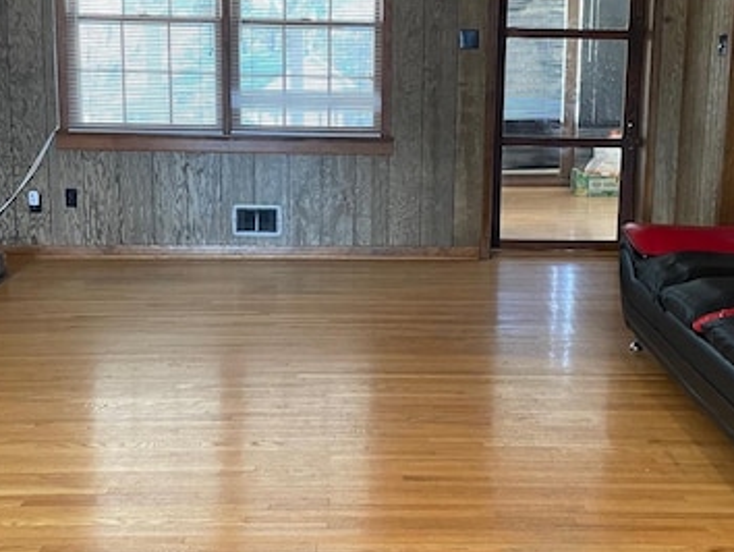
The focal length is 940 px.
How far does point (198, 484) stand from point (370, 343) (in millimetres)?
1517

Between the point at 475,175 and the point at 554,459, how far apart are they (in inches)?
122

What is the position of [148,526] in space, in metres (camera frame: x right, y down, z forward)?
(-0.62, 0.71, 2.79)

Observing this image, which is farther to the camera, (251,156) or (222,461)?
(251,156)

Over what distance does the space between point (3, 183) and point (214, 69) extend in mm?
1523

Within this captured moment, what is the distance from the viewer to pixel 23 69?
5.86 meters

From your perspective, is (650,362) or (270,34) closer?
(650,362)

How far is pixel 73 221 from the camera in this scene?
6074 mm

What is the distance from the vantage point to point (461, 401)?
3719 millimetres

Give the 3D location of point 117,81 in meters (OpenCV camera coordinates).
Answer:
(-1.58, -1.23, 5.92)

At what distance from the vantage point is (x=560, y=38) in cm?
594

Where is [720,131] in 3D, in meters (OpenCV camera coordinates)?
(2.01, -0.82, 5.22)

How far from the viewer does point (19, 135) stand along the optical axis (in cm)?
595

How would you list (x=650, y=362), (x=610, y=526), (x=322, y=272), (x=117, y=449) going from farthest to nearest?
(x=322, y=272), (x=650, y=362), (x=117, y=449), (x=610, y=526)

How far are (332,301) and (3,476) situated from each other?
2278 mm

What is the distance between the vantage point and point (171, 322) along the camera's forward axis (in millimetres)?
4712

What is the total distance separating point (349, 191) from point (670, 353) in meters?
2.94

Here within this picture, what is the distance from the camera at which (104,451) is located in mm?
3278

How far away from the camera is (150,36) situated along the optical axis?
19.1 feet

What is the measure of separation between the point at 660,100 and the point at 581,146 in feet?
1.93

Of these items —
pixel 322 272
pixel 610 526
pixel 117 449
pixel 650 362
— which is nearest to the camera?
pixel 610 526

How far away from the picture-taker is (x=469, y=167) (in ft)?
19.8

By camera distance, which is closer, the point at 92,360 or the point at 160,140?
the point at 92,360
